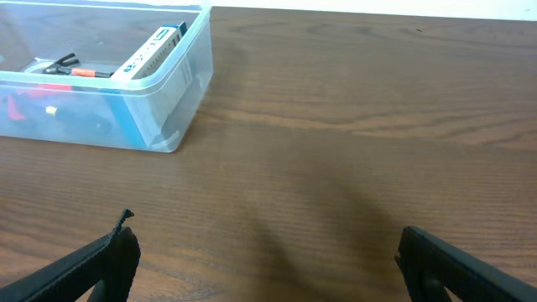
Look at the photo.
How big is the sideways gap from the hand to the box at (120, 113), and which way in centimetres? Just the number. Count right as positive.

-13.6

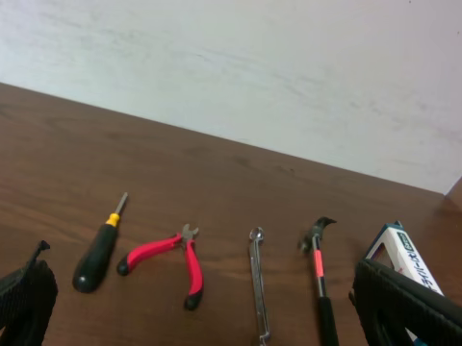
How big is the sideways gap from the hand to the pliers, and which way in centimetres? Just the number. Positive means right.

-5.5

